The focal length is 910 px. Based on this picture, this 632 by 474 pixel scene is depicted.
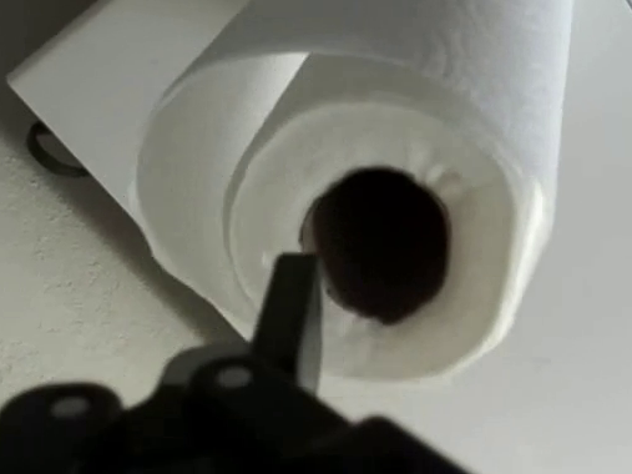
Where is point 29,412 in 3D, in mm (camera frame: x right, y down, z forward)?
(-33, 20, 110)

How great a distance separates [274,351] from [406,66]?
111 millimetres

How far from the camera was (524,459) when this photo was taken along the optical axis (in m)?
0.651

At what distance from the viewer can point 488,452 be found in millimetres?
658

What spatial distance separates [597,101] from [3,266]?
39.2cm

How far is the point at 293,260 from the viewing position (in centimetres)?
15.3

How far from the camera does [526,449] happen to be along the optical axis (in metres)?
0.646

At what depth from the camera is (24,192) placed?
0.657 metres

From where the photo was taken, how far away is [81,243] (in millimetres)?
674

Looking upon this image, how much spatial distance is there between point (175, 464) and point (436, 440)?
57.3 centimetres

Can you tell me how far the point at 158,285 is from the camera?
2.335 feet

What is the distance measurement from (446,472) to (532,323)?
1.667 feet

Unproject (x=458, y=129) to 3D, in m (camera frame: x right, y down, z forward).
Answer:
(0.034, -0.025, 0.212)

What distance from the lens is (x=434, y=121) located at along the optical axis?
213 millimetres

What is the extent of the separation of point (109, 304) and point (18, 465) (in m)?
0.579

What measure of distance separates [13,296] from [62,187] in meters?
0.103

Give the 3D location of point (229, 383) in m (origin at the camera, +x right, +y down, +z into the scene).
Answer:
(-0.010, 0.018, 0.116)

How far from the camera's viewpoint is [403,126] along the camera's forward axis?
0.216 metres
